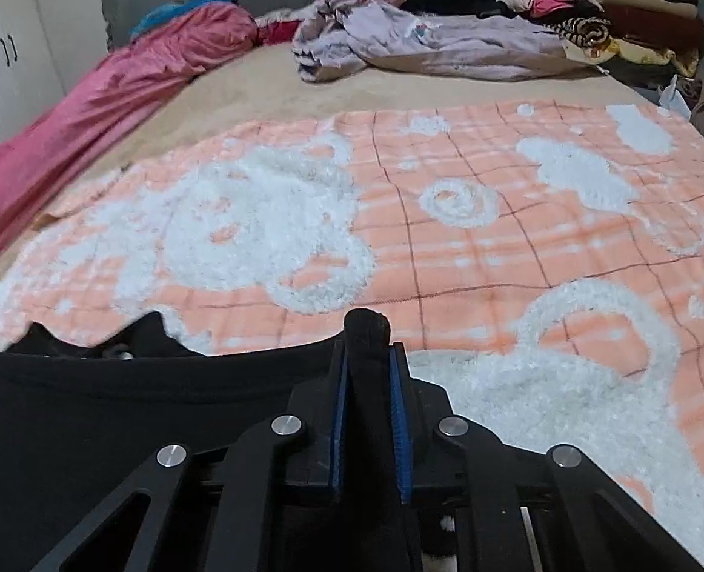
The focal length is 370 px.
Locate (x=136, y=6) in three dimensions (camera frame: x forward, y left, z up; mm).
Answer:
(1375, 1246, 1525)

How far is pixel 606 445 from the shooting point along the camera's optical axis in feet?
0.423

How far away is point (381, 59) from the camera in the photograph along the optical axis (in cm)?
60.9

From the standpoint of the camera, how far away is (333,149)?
1.227ft

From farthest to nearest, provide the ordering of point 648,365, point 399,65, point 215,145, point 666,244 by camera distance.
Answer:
1. point 399,65
2. point 215,145
3. point 666,244
4. point 648,365

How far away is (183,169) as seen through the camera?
0.427 m

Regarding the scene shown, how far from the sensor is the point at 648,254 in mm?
199

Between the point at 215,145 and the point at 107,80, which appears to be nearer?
the point at 215,145

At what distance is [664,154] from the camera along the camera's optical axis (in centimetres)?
28.6

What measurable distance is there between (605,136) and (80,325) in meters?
0.564

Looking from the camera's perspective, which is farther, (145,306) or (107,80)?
(107,80)

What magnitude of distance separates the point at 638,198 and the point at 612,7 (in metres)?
1.360

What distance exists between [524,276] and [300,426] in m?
0.183

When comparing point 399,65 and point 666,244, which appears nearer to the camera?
point 666,244

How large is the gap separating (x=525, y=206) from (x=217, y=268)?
0.789 feet

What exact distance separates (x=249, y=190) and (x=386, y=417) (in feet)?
0.973

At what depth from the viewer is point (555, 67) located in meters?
0.489

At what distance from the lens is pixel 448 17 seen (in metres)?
1.185

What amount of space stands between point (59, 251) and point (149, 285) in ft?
0.716

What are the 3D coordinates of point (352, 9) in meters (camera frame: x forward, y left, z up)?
(0.718, 0.006, 0.663)

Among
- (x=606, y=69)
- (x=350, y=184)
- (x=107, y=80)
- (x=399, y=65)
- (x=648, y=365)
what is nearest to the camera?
(x=648, y=365)

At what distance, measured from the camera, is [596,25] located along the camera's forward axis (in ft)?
2.867

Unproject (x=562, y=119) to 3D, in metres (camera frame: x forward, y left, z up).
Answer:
(0.371, -0.259, 0.203)
